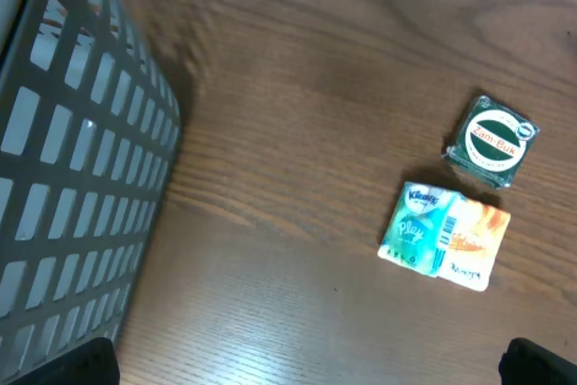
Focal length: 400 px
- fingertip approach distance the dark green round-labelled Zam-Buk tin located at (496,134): 28.8 cm.
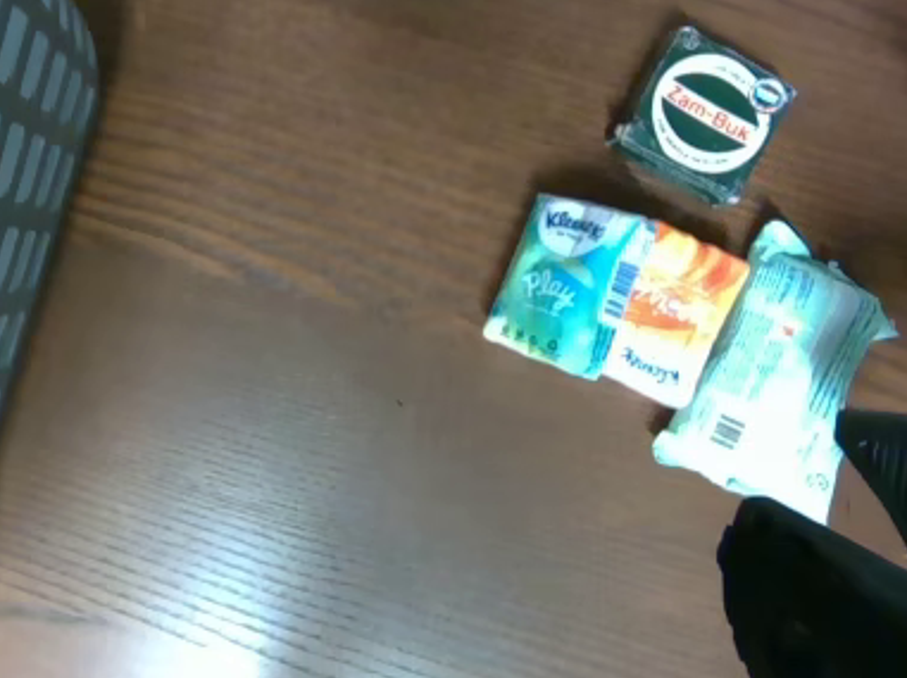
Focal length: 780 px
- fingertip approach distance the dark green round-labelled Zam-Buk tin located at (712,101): 28.7 cm.
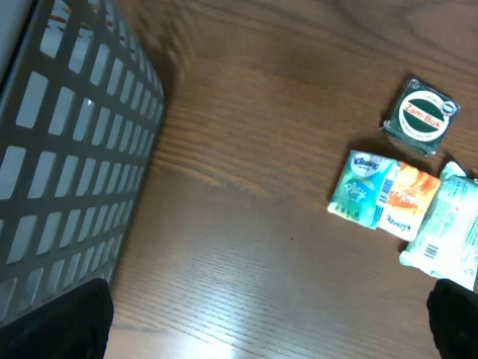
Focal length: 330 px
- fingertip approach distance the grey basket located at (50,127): 10.1 cm.
